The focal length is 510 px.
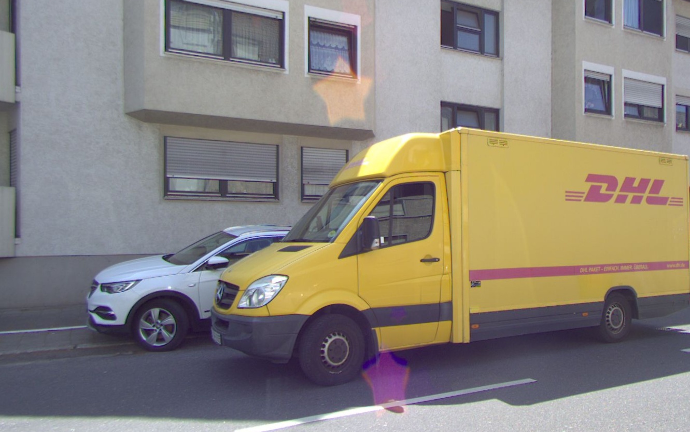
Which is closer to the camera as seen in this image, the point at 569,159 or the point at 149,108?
the point at 569,159

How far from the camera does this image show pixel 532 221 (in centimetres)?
626

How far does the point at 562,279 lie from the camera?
21.2ft

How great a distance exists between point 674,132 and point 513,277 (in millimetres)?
15510

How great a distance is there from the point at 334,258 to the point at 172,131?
7.26 m

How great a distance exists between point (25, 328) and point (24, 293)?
2240 mm

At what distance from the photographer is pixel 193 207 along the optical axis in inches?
446

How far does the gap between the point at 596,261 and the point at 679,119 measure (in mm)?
15172

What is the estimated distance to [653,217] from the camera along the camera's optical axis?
23.9 feet

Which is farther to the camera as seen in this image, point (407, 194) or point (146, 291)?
point (407, 194)

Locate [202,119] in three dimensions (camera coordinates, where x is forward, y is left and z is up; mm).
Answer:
(11082, 2975, 1943)

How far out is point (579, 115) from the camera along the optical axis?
49.0 ft

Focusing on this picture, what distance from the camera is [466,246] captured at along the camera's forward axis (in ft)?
19.0

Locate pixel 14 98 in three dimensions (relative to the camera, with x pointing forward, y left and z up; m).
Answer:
(10.19, 6.18, 2.11)

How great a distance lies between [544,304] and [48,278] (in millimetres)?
9145

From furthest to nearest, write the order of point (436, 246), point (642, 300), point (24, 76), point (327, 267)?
1. point (24, 76)
2. point (642, 300)
3. point (436, 246)
4. point (327, 267)

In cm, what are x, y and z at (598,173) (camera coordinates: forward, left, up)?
(680, -351, 57)

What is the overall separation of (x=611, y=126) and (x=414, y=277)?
509 inches

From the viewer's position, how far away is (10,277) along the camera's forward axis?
1007 centimetres

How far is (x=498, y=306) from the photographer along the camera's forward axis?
5.94 m

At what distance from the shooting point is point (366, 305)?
5.28 meters

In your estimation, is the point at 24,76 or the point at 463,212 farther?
the point at 24,76

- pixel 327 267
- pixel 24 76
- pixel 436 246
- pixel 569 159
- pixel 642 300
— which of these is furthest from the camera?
pixel 24 76
